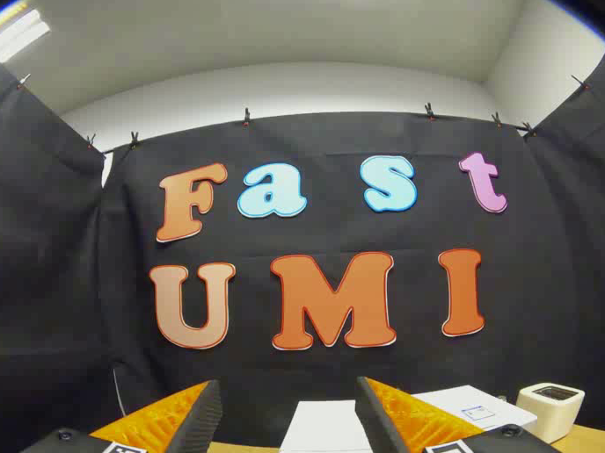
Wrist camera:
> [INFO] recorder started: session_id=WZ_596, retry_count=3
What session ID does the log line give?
The session ID is WZ_596.
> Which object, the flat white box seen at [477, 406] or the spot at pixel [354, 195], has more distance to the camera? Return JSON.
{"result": "spot at pixel [354, 195]"}
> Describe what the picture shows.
A gripper with two orange-padded fingers points toward a table with flat white items and a cream-coloured object, in front of a black cloth backdrop with colourful letters reading "Fast UMI".
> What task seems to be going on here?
Possibly tabletop handling; no clear action visible
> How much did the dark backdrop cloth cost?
Can't tell from the photo
